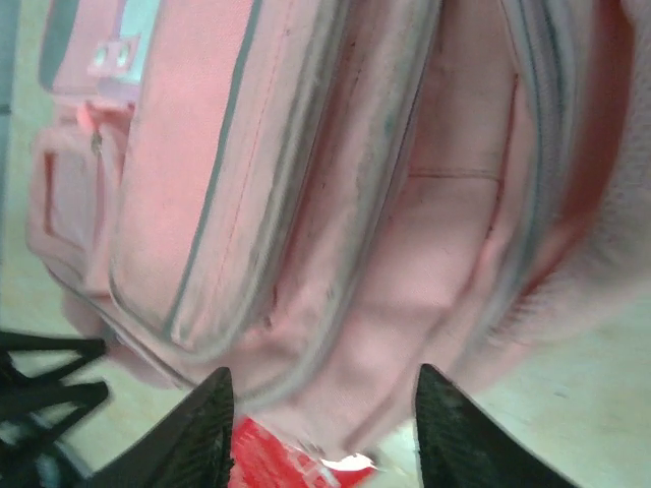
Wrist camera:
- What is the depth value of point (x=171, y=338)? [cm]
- 18.9 centimetres
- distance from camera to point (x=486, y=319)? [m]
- 0.129 metres
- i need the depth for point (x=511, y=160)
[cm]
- 12.6 centimetres
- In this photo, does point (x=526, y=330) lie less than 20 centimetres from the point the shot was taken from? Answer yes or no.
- yes
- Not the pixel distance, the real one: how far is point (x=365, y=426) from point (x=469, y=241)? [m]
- 0.077 metres
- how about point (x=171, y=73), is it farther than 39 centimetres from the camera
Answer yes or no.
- no
